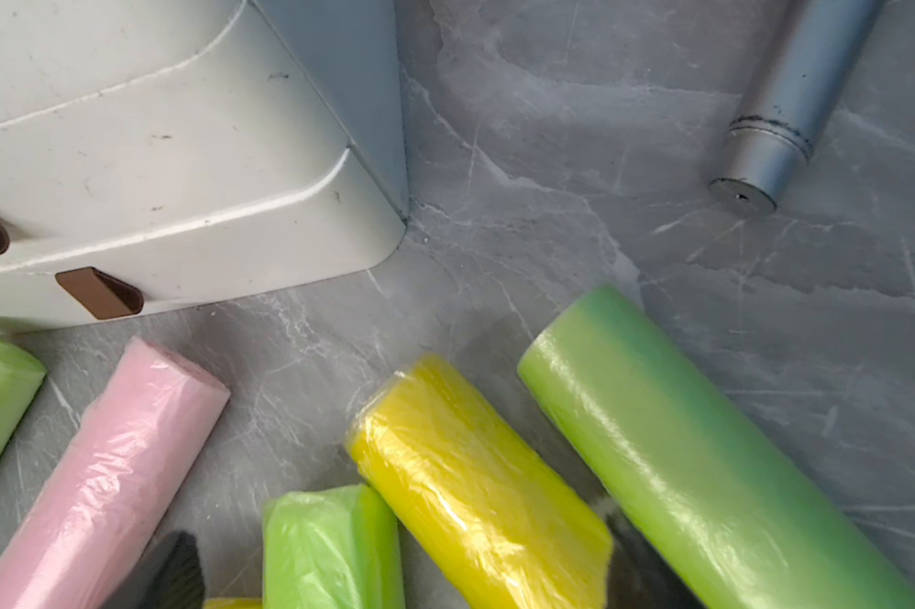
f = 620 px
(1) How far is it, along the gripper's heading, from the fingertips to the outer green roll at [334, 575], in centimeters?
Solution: Approximately 7 cm.
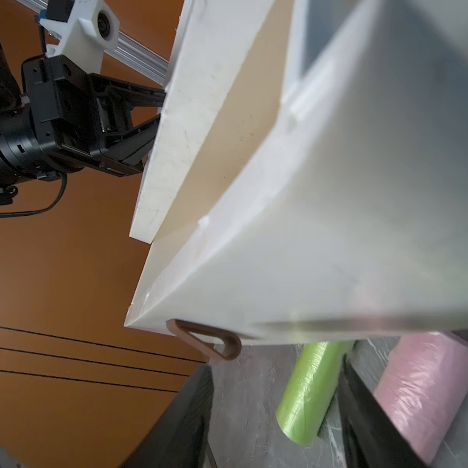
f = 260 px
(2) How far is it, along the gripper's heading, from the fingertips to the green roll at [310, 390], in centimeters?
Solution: Approximately 11 cm.
